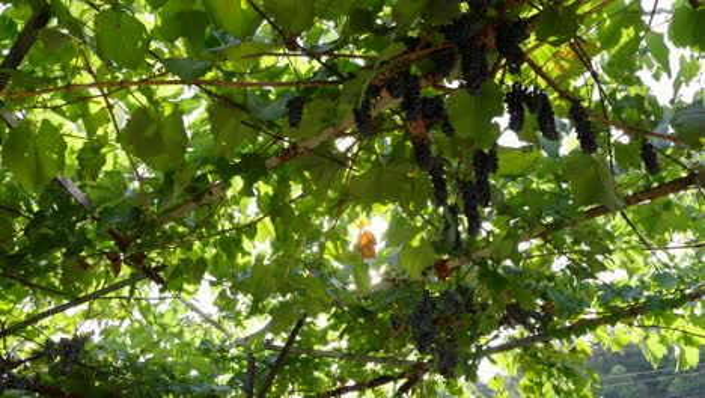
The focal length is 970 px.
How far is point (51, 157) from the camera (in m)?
1.598
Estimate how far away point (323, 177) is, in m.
1.862
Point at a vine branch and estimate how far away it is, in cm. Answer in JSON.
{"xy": [344, 356], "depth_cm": 277.9}
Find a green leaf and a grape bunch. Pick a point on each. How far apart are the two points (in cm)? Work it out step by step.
Green leaf: at (155, 139), depth ≈ 157.0 cm
Grape bunch: at (437, 329), depth ≈ 241.5 cm
Gap across the image ≈ 67.8 cm
Depth gap = 241.5 − 157.0 = 84.5 cm
Straight-line distance = √(gap across the image² + depth gap²) = √(67.8² + 84.5²) = 108.3 cm
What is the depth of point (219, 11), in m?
1.446
